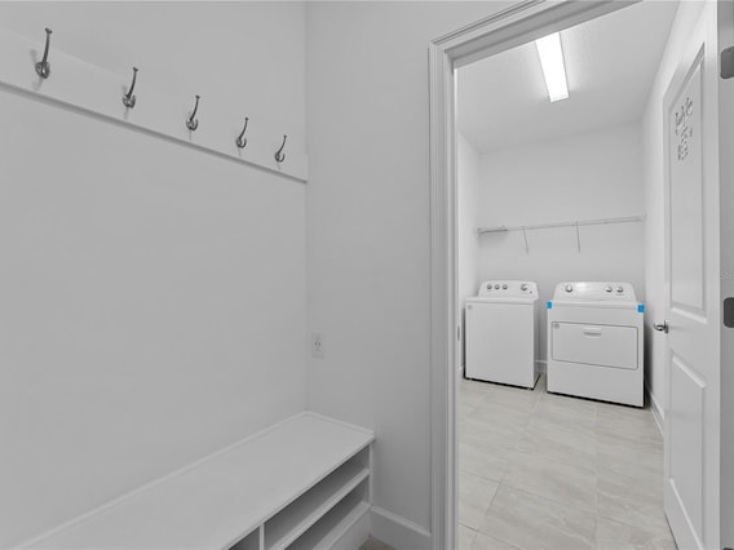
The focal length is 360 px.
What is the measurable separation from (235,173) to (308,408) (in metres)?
1.10

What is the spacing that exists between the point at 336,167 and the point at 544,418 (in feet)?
7.81

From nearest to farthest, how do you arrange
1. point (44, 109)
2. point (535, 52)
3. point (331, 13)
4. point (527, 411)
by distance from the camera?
point (44, 109) < point (331, 13) < point (535, 52) < point (527, 411)

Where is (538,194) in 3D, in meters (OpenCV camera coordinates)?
(1.84, -0.87, 3.97)

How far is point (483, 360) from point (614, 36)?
2.69 meters

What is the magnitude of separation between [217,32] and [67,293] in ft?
3.49

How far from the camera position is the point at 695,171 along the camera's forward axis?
1253mm

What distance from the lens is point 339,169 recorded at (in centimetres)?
159

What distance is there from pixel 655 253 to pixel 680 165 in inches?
66.3

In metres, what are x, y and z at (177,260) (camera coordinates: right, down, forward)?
(-0.64, -0.05, 1.19)

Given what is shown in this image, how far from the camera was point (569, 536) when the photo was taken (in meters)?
1.51

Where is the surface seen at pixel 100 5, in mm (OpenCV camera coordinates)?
(-774, -779, 1008)

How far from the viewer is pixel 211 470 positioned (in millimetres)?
1213

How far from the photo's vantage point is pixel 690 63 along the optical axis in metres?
1.30

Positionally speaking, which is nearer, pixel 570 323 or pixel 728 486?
pixel 728 486

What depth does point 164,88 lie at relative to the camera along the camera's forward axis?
1.17 m

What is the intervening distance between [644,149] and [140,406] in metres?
4.22

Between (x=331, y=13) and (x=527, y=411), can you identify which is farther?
(x=527, y=411)

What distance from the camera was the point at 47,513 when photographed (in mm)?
904

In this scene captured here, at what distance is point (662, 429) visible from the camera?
8.15 feet

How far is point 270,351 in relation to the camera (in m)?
1.52

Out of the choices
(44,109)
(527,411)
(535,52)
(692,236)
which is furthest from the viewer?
(527,411)

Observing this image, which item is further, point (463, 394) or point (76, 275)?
point (463, 394)
